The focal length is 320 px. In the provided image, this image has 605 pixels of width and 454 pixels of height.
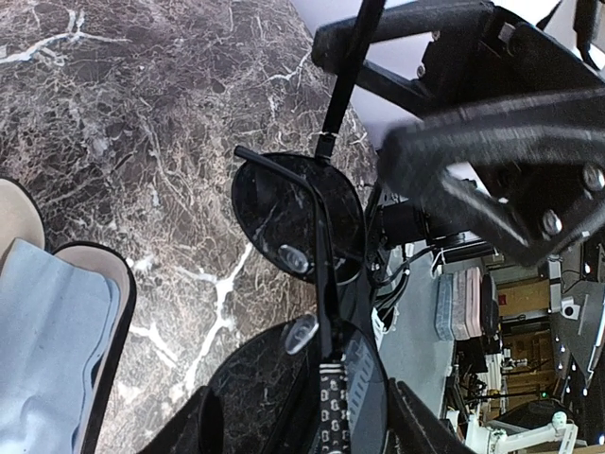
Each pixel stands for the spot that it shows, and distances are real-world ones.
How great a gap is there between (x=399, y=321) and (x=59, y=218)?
0.468 metres

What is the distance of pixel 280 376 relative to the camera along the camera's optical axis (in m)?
0.257

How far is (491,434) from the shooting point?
0.676 m

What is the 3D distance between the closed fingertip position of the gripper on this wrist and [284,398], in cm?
18.7

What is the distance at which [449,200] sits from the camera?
74 millimetres

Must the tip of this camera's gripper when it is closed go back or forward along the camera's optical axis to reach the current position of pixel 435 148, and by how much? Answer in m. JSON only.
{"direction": "back", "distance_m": 0.031}

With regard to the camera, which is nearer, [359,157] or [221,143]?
[221,143]

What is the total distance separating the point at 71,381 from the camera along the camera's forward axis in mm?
111

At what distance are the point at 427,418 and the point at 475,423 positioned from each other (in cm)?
100.6

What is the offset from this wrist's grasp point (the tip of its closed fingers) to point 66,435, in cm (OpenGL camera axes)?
(-10.2, -3.6, -0.4)

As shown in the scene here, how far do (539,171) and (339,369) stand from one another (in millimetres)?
84

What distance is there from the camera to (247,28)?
0.329 meters

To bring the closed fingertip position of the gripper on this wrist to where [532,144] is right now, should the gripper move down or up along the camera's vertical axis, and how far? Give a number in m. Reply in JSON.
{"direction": "up", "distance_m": 0.073}

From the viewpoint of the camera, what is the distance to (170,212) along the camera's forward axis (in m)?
0.211

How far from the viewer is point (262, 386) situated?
0.239m

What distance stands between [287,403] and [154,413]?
12.6 centimetres

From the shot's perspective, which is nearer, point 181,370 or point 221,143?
point 181,370

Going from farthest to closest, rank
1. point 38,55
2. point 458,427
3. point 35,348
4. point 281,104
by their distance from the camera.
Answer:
point 458,427
point 281,104
point 38,55
point 35,348

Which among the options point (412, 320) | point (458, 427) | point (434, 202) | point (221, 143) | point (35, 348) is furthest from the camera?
point (458, 427)

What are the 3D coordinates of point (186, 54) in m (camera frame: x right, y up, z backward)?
(-0.095, 0.153, -0.248)

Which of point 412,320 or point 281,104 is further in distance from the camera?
point 412,320

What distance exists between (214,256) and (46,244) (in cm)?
12.0

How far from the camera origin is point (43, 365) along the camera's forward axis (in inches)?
4.48

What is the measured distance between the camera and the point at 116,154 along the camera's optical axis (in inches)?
7.26

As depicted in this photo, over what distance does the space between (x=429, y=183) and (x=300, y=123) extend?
0.326 m

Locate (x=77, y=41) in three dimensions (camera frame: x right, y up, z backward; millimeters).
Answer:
(-151, 131, -165)

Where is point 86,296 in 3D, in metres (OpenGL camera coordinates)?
(-0.102, -0.033, -0.134)
